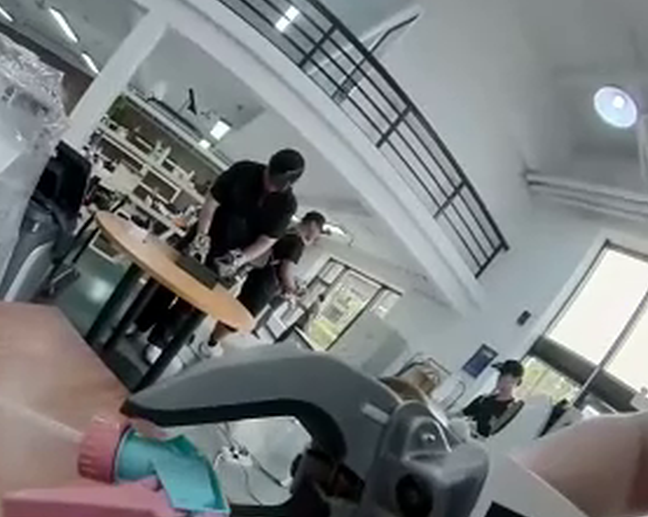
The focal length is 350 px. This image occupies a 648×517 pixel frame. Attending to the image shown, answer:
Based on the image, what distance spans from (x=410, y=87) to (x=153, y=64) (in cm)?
286.2

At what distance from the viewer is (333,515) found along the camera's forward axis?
12.7cm

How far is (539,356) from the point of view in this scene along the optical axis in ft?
13.531

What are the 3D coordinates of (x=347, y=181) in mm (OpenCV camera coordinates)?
(256, -814, 3922)

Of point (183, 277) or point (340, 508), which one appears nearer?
point (340, 508)

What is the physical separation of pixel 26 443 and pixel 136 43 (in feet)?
11.907

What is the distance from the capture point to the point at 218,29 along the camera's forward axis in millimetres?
3058

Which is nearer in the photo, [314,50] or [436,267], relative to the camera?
[314,50]

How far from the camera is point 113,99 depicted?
2800 millimetres

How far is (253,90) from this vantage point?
3.319m

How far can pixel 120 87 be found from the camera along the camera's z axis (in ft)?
9.221

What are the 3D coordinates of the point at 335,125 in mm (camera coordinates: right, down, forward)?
(149, -1329, 3661)

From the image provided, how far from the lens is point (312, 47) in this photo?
12.100ft

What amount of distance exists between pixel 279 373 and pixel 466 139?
5.110m

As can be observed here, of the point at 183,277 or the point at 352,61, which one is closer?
the point at 183,277

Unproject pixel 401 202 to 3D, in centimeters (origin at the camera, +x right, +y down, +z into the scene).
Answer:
(85.7, -62.6, 415.4)

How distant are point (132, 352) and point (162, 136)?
7.763ft

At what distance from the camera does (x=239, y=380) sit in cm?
12.8

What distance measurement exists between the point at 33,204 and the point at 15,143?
75.4 cm

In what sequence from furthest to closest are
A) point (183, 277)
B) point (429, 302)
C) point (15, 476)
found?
point (429, 302) → point (183, 277) → point (15, 476)

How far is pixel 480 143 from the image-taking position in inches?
186.31

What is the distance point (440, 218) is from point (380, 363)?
80.46 inches

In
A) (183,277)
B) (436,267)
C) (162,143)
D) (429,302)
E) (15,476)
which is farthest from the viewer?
(429,302)
